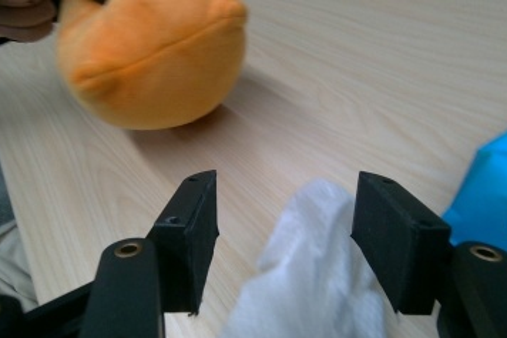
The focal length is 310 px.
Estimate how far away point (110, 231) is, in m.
0.204
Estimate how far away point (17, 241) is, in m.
0.340
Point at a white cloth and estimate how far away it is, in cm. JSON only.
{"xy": [312, 301], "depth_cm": 14.3}
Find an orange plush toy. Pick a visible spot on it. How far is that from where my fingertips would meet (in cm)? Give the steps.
Where the fingertips would meet: at (280, 189), depth ≈ 11.2 cm
Orange plush toy: at (150, 53), depth ≈ 17.7 cm
Forward = object depth - fingertip depth = 17.7 - 11.2 = 6.5 cm
Right of the fingertips ≈ -7.0 cm
Down from the fingertips ≈ -7.4 cm
Distance = √(forward² + right² + down²) = √(6.5² + (-7.0)² + (-7.4)²) = 12.1 cm
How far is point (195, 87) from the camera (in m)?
0.200
